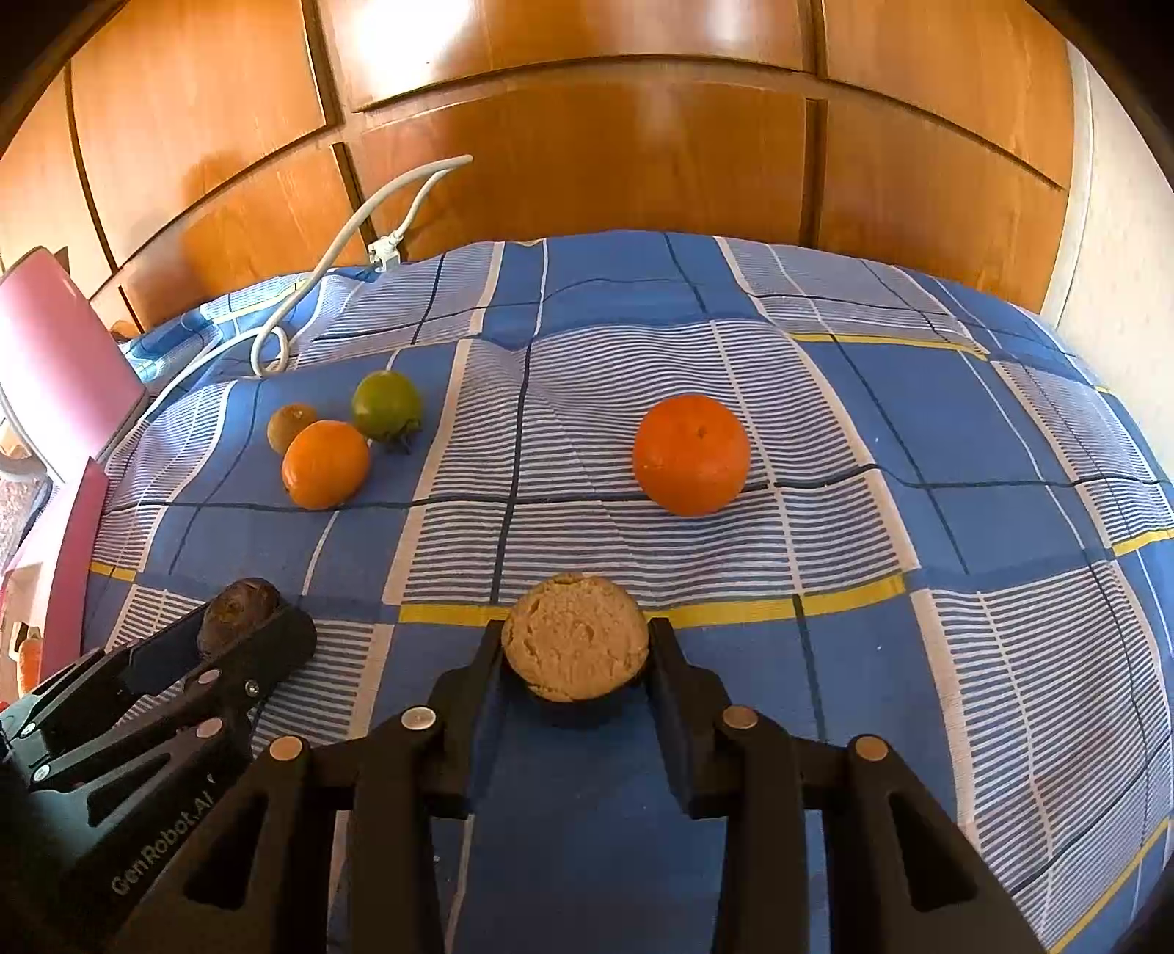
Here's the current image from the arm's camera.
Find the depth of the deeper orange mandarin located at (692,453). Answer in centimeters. ~13.0 centimeters.
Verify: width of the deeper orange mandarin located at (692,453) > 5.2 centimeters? No.
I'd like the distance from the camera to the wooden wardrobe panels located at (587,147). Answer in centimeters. ~26.6 centimeters.
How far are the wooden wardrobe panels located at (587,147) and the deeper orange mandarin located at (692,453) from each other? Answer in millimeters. ~300 millimeters.
